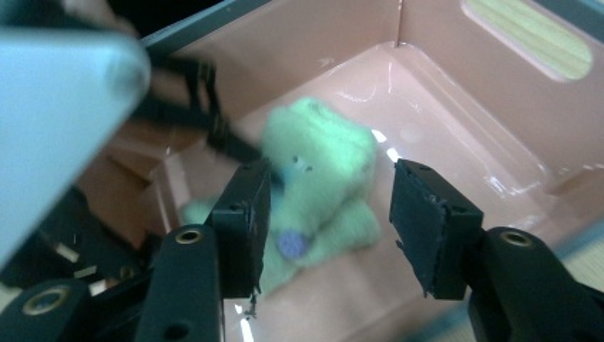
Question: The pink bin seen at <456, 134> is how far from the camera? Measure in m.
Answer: 0.210 metres from the camera.

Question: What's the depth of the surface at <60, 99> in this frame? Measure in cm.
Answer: I'd estimate 9.3 centimetres.

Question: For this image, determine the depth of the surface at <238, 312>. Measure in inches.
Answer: Approximately 7.4 inches.

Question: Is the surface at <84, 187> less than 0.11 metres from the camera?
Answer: No

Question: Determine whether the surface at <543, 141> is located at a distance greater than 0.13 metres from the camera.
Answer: Yes

